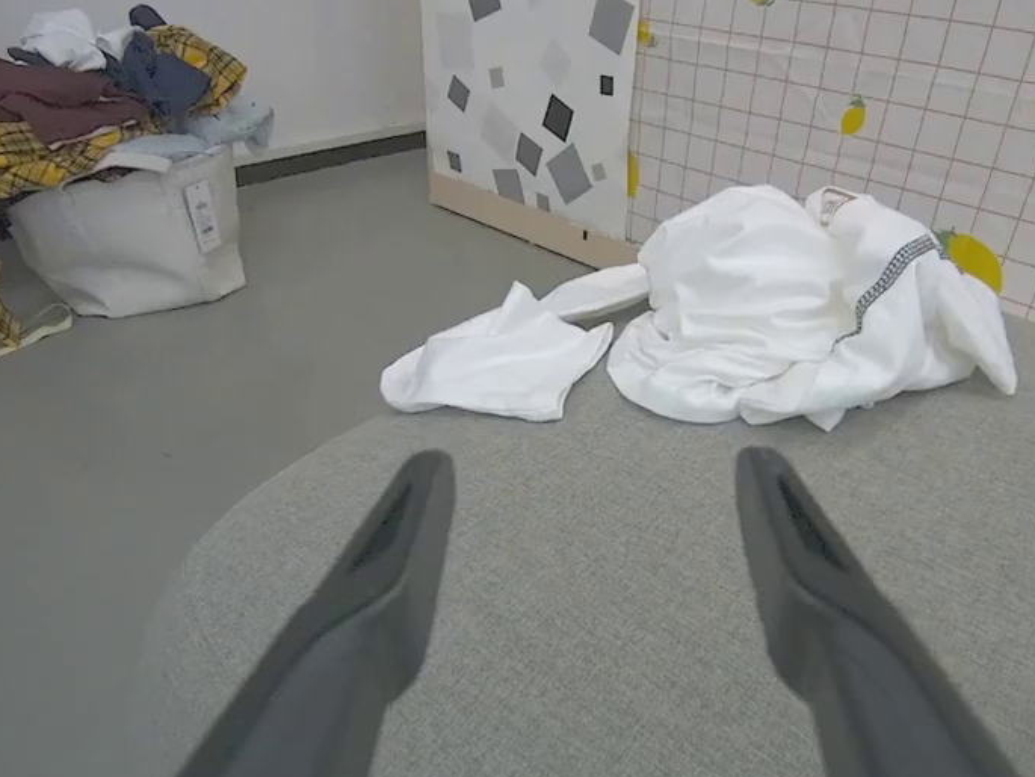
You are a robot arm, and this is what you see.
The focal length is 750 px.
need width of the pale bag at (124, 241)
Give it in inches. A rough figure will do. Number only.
9
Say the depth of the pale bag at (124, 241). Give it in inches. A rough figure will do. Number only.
48
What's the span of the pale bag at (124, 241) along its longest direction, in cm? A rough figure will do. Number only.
35
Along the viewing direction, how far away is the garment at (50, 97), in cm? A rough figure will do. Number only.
106
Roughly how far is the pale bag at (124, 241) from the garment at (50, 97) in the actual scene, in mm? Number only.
236
